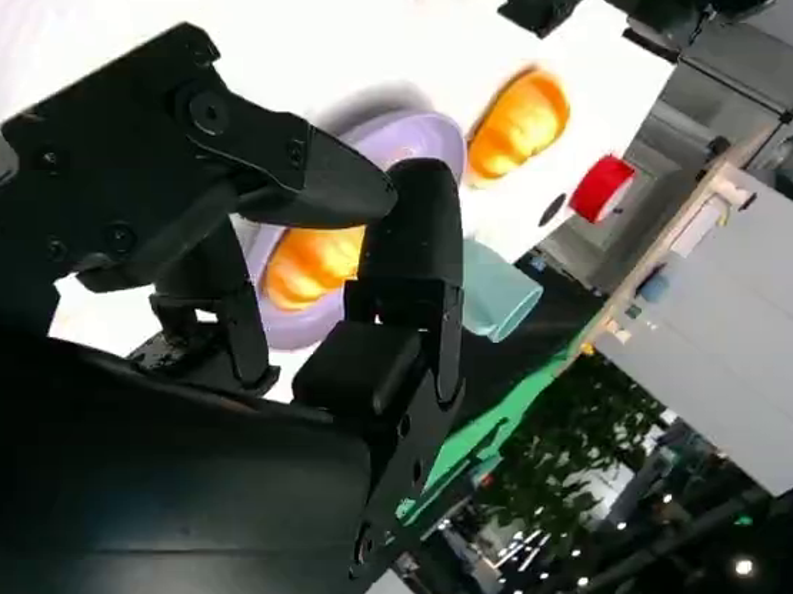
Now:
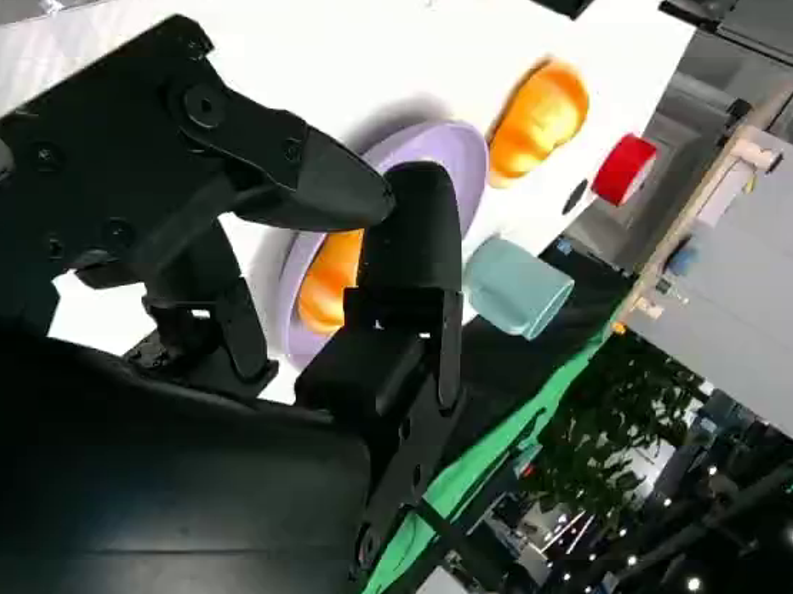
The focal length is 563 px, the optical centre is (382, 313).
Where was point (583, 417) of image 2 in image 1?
[546, 435]
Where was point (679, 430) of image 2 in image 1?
[638, 455]
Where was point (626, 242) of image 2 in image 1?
[600, 262]
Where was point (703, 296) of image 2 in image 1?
[672, 325]
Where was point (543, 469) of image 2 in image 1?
[502, 483]
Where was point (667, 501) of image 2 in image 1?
[622, 525]
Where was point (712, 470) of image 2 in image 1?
[667, 497]
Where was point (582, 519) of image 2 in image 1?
[537, 537]
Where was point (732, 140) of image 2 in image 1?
[709, 175]
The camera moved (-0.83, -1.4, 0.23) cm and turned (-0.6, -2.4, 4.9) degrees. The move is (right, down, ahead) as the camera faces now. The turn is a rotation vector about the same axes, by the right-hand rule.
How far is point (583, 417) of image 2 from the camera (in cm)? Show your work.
Match in image 1: (546, 435)
Lens distortion: small
Without the rotation = (546, 435) rotated by (0.6, 2.4, -4.9) degrees = (581, 415)
Parallax in x = 581 - 583 = -2 px, too small to triangulate
Estimated depth: about 411.1 cm
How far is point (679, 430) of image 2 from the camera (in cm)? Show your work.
Match in image 1: (638, 455)
Lens distortion: small
Without the rotation = (638, 455) rotated by (0.6, 2.4, -4.9) degrees = (678, 428)
Parallax in y = 428 - 430 = -2 px, too small to triangulate
Estimated depth: about 411.8 cm
